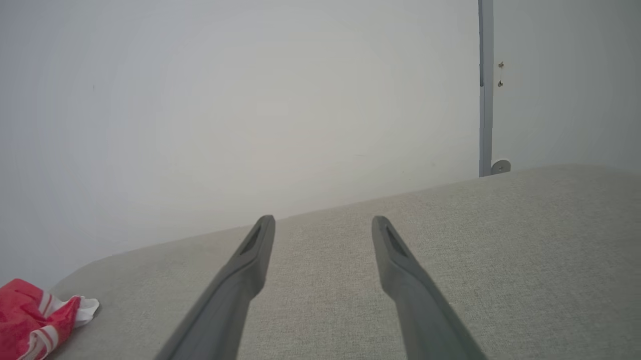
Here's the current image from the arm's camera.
- camera-to-point <76, 347> distance: 31cm
- camera-to-point <552, 31> distance: 45cm
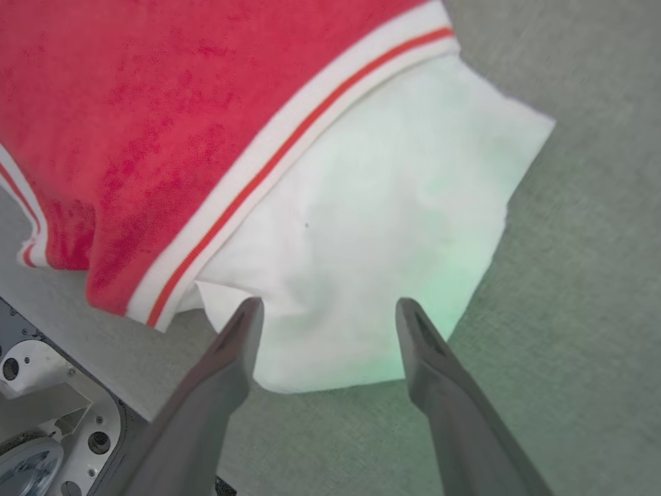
- camera-to-point <245, 104> distance: 14cm
- camera-to-point <246, 85> distance: 14cm
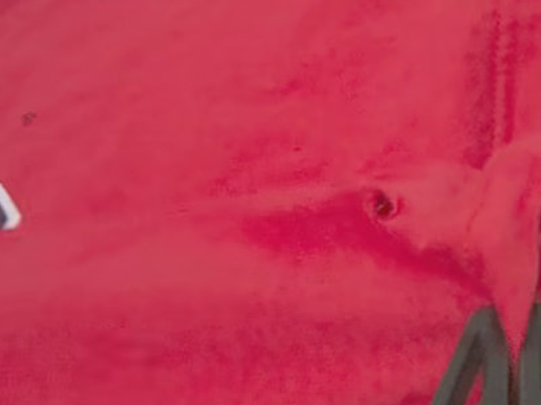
- camera-to-point <243, 144> distance: 18cm
- camera-to-point <285, 262> distance: 15cm
